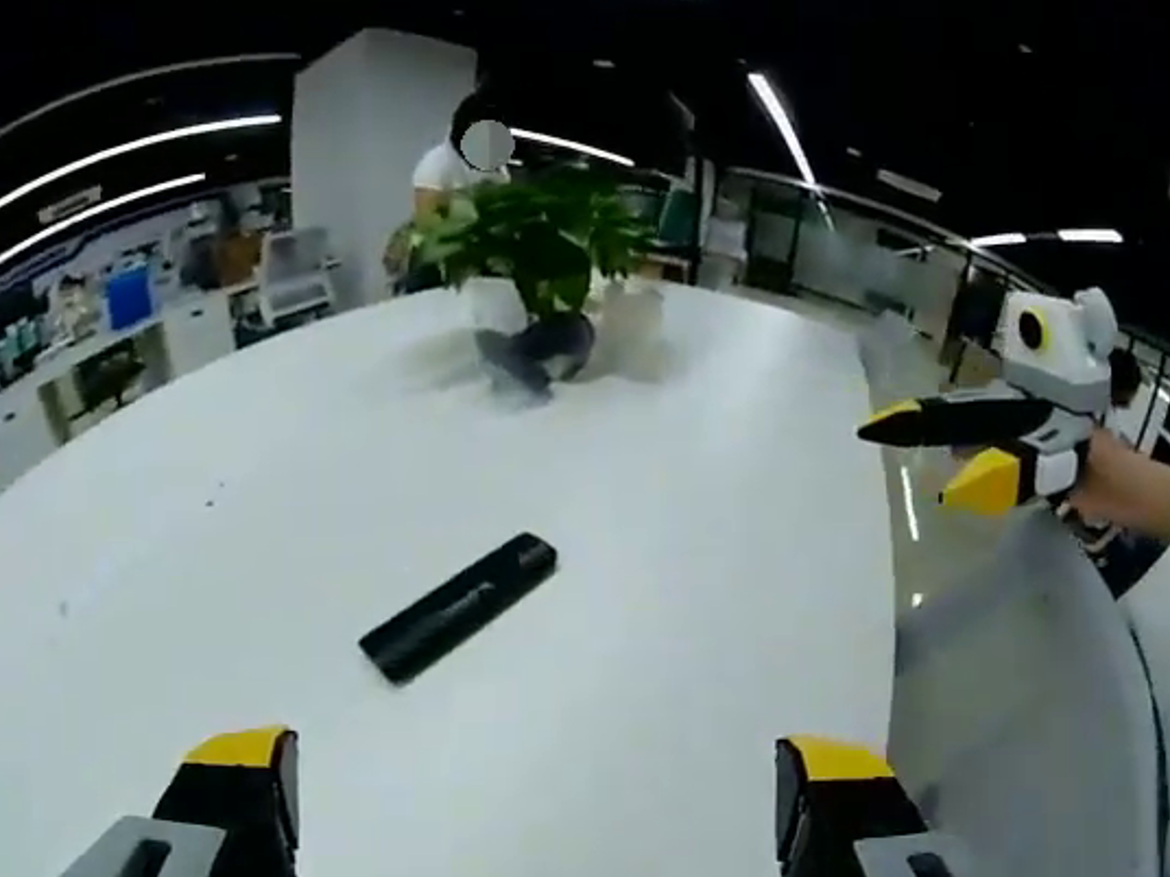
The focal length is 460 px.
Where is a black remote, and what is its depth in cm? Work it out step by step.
Position in the image: (448, 614)
Edges: (447, 583), (479, 630)
Size in pixels = √((479 − 447)² + (630 − 583)²) = 57 px
Actual size ≈ 3.8 cm
Depth = focal length × actual size / size in pixels = 460 × 3.8 / 57 = 30.7 cm
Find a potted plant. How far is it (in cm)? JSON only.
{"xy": [522, 247], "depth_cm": 55.6}
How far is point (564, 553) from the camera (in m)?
0.351
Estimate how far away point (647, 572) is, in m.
0.335
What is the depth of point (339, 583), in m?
0.315
